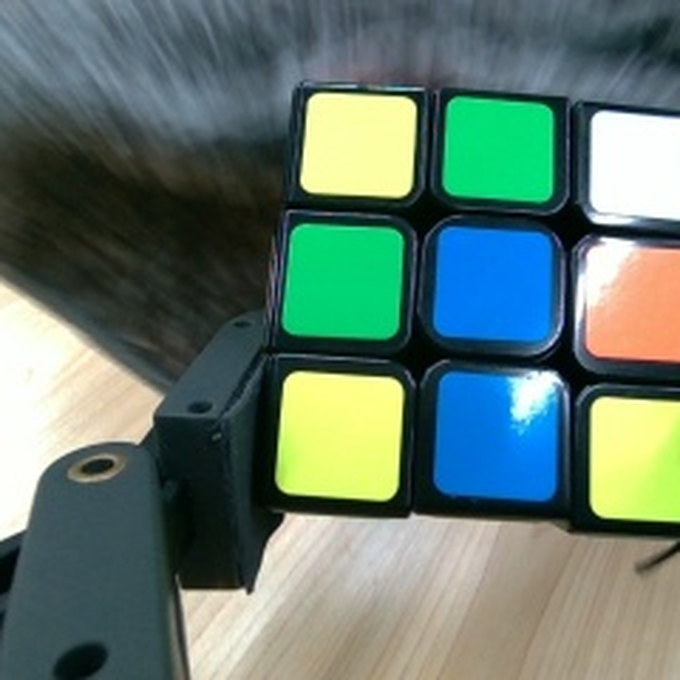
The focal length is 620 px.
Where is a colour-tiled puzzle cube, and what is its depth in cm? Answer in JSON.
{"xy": [485, 389], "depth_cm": 8.7}
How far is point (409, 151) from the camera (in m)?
0.091
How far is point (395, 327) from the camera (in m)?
0.089
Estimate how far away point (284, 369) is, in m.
0.087
